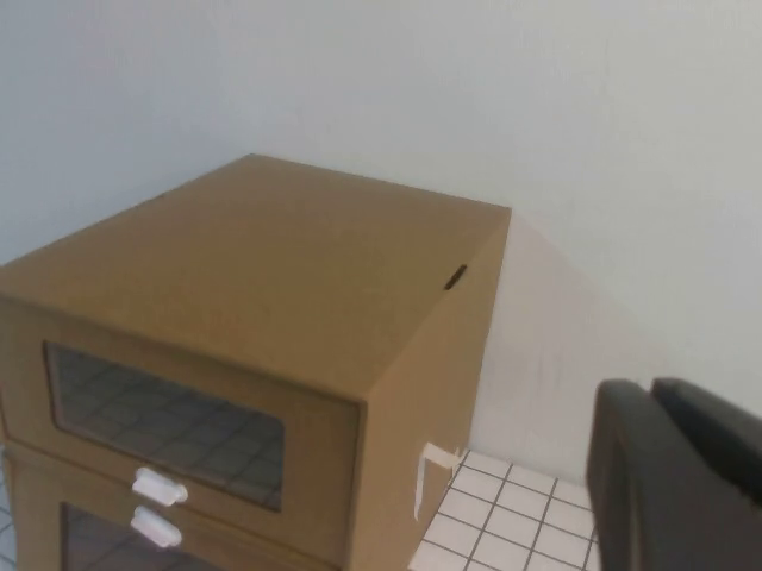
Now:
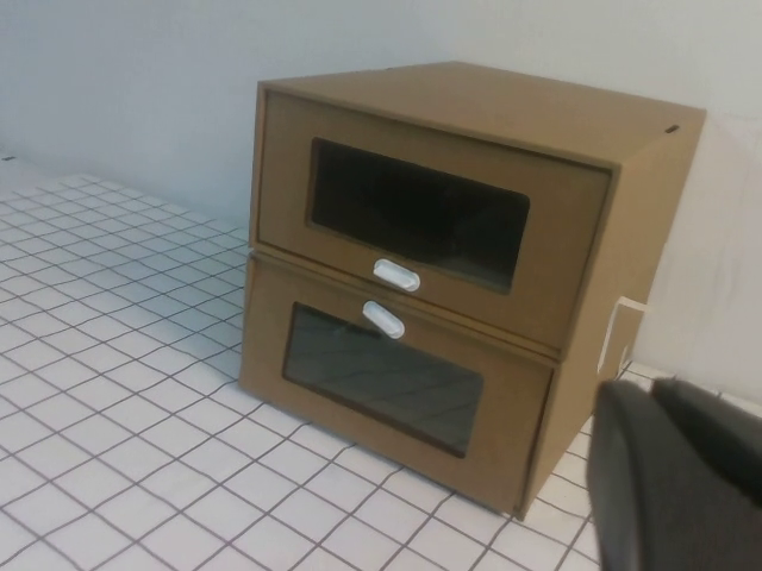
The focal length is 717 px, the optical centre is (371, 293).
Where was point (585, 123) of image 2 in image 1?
[359, 289]
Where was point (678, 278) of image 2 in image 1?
[504, 369]
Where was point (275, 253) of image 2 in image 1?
[29, 454]
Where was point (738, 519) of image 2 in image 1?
on the gripper
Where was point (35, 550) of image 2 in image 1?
out of view
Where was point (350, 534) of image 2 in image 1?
out of view
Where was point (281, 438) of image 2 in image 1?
out of view
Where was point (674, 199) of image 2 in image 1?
[484, 308]
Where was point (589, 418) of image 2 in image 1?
[418, 544]
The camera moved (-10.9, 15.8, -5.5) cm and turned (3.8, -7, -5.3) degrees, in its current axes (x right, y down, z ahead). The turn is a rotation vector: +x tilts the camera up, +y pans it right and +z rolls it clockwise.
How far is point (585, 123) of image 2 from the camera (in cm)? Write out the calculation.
Same point in image 1: (359, 289)
Lens distortion: small
Corrected for the turn = (359, 289) rotated by (-3.8, 7, 5.3) degrees = (445, 340)
Parallax in y = 340 − 123 = 217 px
Pixels from centre = 340 − 293 = 47 px
Depth = (focal length × move down − pixels from centre × move ahead) / parallax = (717 × 15.8 − 47 × (-5.5)) / 217 = (11328.6 − (-258.5)) / 217 = 11587.1 / 217 = 53.4 cm
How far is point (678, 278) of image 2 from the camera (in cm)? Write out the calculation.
Same point in image 1: (504, 369)
Lens distortion: small
Corrected for the turn = (504, 369) rotated by (-3.8, 7, 5.3) degrees = (589, 437)
Parallax in y = 437 − 278 = 159 px
Pixels from centre = 437 − 293 = 144 px
Depth = (focal length × move down − pixels from centre × move ahead) / parallax = (717 × 15.8 − 144 × (-5.5)) / 159 = (11328.6 − (-792)) / 159 = 12120.6 / 159 = 76.2 cm
